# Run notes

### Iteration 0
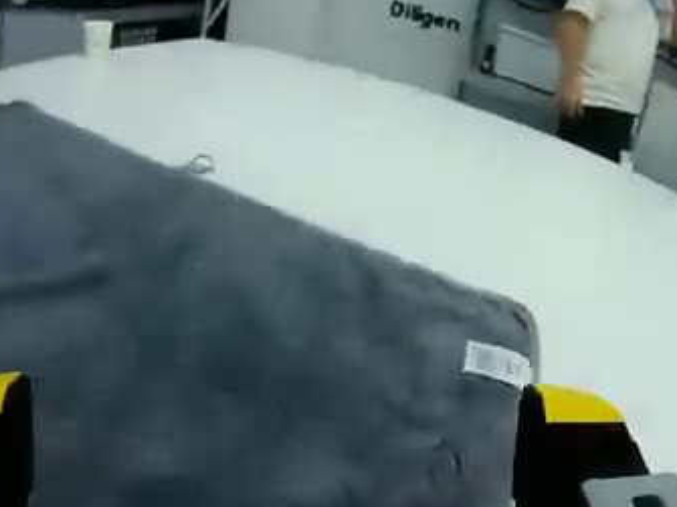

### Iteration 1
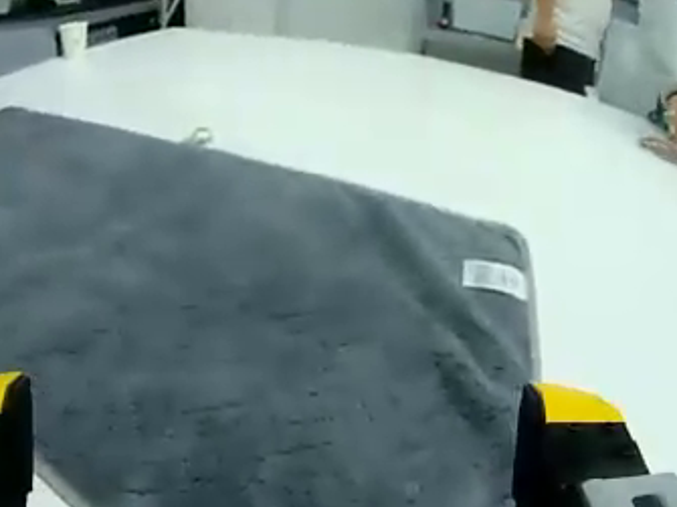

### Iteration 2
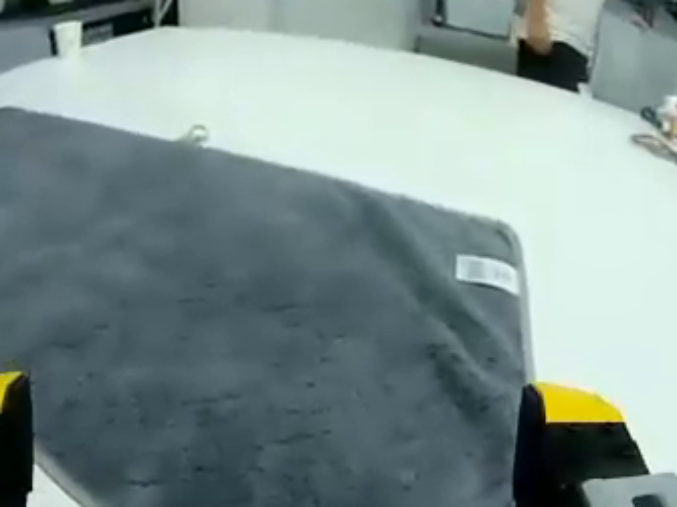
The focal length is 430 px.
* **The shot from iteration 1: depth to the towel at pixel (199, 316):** 0.248 m
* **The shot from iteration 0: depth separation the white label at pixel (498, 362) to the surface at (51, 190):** 0.049 m
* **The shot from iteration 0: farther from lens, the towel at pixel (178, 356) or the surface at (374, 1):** The surface at (374, 1)
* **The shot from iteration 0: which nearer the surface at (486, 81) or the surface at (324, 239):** The surface at (324, 239)
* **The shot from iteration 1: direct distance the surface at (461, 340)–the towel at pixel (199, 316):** 0.161 m
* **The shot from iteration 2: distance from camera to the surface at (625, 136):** 0.715 m
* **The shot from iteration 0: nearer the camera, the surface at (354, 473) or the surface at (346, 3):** The surface at (354, 473)
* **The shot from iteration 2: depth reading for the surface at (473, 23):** 1.999 m
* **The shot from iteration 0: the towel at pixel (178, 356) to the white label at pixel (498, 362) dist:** 0.205 m
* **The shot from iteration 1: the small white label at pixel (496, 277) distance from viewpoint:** 0.307 m
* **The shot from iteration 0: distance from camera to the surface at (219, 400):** 0.211 m
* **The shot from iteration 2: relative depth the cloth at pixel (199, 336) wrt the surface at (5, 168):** -0.111 m
